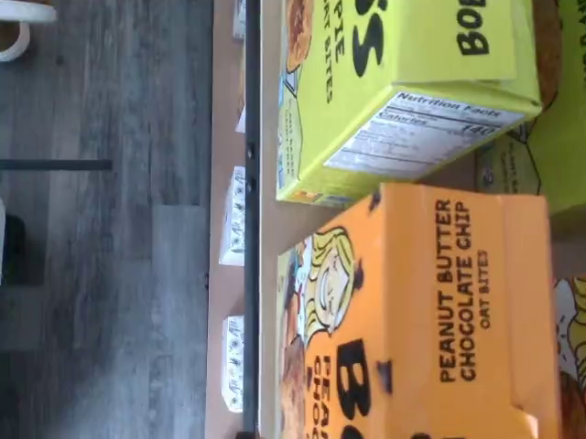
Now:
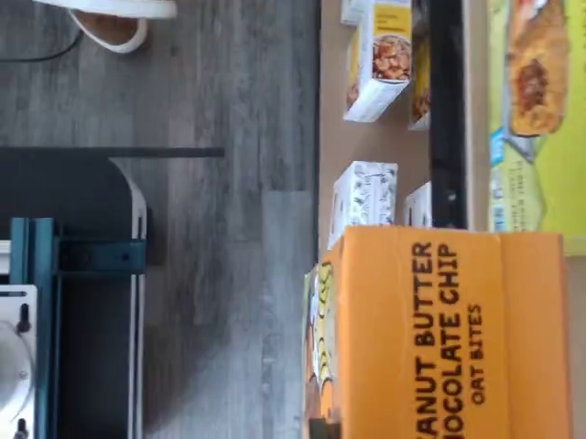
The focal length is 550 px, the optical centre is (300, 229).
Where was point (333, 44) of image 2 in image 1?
[225, 57]
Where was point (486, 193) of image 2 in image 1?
[275, 144]
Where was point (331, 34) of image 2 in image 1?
[223, 47]
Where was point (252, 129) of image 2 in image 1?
[142, 142]
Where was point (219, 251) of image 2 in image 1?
[103, 268]
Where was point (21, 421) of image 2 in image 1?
out of view
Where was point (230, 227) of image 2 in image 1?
[116, 243]
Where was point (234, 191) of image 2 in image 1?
[122, 206]
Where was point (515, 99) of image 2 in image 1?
[289, 36]
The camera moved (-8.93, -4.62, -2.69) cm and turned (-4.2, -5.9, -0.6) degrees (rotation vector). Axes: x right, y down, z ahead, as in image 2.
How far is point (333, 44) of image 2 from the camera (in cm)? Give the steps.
Match in image 1: (225, 57)
Lens distortion: small
With the camera's turn undone = (225, 57) rotated by (4.2, 5.9, 0.6) degrees = (283, 13)
Disparity in x = 283 - 333 = -50 px
Pixels from centre = 283 - 300 = -17 px
Depth = (focal length * move right - pixels from centre * move ahead) / disparity = (550 * (-8.93) - (-17) * (-2.69)) / (-50) = (-4911.5 - 45.73) / (-50) = -4957.23 / (-50) = 99.1 cm
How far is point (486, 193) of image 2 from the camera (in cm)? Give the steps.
Match in image 1: (275, 144)
Lens distortion: small
With the camera's turn undone = (275, 144) rotated by (4.2, 5.9, 0.6) degrees = (333, 102)
Disparity in x = 333 - 486 = -153 px
Pixels from centre = 333 - 300 = 33 px
Depth = (focal length * move right - pixels from centre * move ahead) / disparity = (550 * (-8.93) - 33 * (-2.69)) / (-153) = (-4911.5 - (-88.77)) / (-153) = -4822.73 / (-153) = 31.5 cm
